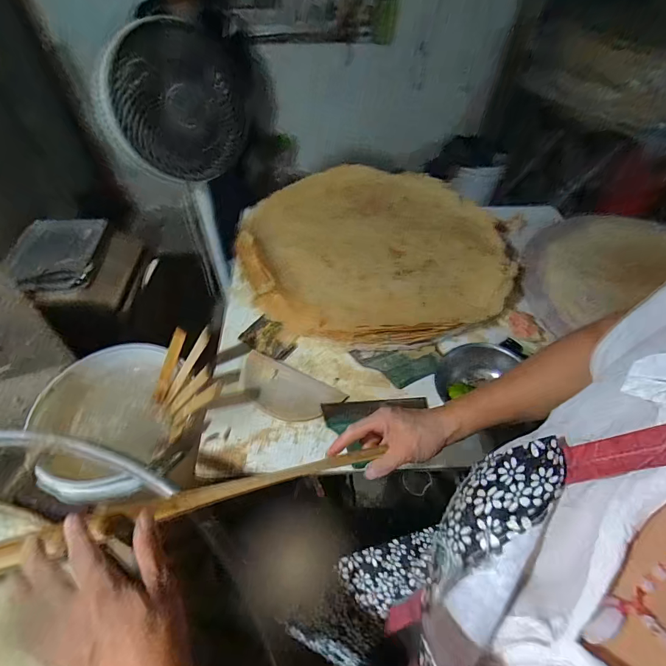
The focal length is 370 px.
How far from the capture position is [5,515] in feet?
1.304

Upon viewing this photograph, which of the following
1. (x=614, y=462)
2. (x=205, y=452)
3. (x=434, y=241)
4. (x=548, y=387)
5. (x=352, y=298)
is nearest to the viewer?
(x=614, y=462)

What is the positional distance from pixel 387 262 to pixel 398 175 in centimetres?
34.8

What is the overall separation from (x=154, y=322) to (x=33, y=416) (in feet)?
2.019

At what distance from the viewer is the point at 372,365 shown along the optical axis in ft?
2.458

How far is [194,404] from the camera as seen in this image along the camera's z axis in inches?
25.27

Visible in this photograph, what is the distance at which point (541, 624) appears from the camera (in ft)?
0.639

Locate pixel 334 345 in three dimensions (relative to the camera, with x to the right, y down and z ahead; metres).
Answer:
(0.003, 0.026, 0.777)

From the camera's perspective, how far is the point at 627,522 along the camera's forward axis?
17.7 cm

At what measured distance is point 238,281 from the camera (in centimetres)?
88.4

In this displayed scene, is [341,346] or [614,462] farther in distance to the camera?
[341,346]

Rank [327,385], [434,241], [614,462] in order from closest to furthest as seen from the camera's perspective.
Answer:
[614,462] < [327,385] < [434,241]

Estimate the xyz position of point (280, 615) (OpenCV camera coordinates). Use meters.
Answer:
(-0.064, 0.343, 0.451)

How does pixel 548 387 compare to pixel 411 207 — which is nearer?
pixel 548 387

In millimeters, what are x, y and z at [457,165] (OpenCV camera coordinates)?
(663, -891, 1986)

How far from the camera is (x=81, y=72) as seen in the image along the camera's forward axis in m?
1.835

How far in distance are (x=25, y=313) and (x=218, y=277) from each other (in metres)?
0.600

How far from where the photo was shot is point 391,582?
0.437m

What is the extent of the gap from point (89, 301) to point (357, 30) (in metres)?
1.800

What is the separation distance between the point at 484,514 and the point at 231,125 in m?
0.909

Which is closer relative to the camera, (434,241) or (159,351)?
(159,351)

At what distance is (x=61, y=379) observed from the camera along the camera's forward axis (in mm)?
715

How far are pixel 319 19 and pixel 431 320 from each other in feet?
6.160
